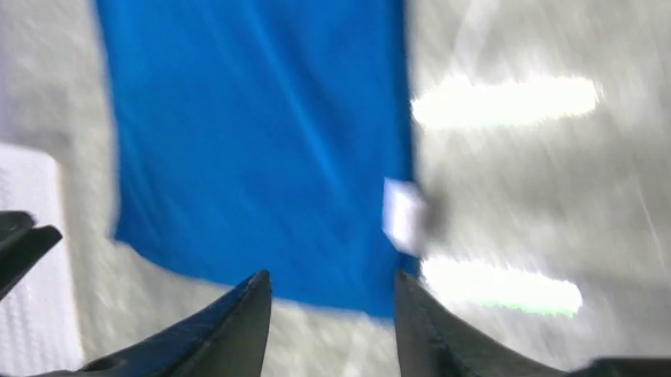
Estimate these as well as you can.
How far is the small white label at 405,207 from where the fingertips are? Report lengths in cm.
7.7 cm

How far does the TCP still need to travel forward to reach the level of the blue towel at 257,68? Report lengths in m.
0.163 m

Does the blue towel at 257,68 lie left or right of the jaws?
left

